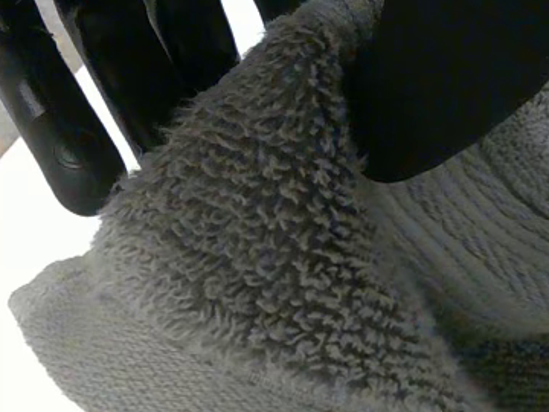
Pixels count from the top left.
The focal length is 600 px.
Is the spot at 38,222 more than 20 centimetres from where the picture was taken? yes
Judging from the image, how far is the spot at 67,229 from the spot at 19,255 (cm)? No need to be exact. 7 centimetres
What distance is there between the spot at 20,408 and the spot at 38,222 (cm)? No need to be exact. 18 centimetres
